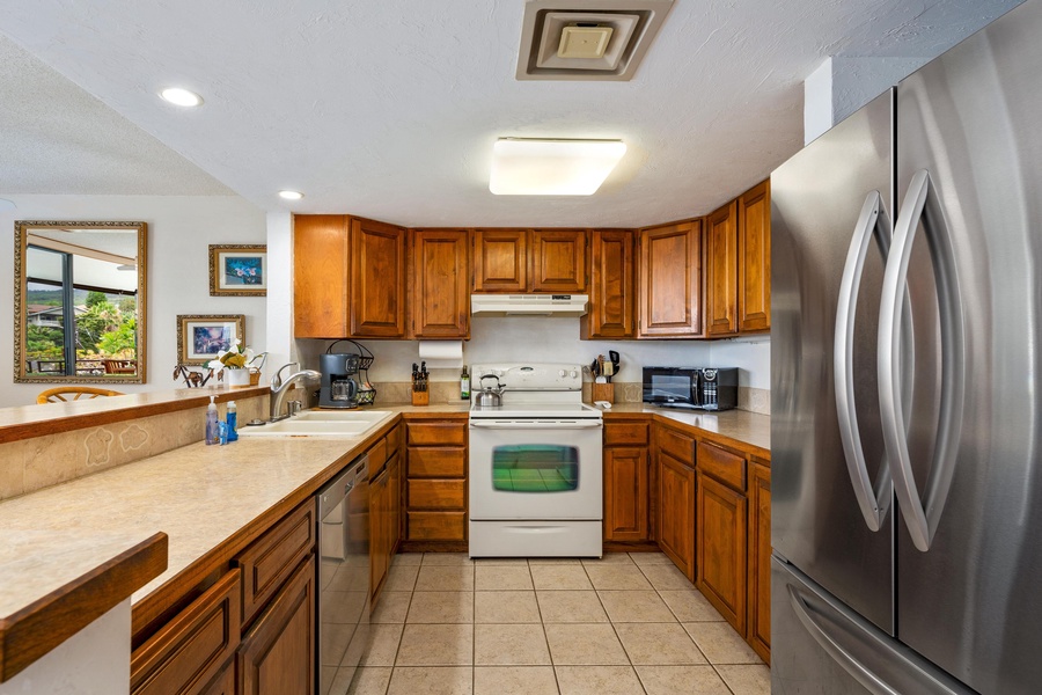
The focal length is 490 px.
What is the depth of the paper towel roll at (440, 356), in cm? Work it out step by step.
Endpoints: (418, 354), (463, 354)
Real size ≈ 31.2 cm
Apparent size = 463 − 418 = 45 px
Distance = focal length × real size / apparent size = 490 × 31.2 / 45 = 339.7 cm
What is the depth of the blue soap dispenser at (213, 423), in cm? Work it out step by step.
Endpoints: (213, 395), (212, 444)
Real size ≈ 19.5 cm
Apparent size = √((213 − 212)² + (444 − 395)²) = 49 px
Distance = focal length × real size / apparent size = 490 × 19.5 / 49 = 195.0 cm
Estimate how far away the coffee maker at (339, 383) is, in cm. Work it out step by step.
Endpoints: (339, 353), (339, 408)
Real size ≈ 35.4 cm
Apparent size = 408 − 353 = 55 px
Distance = focal length × real size / apparent size = 490 × 35.4 / 55 = 315.4 cm
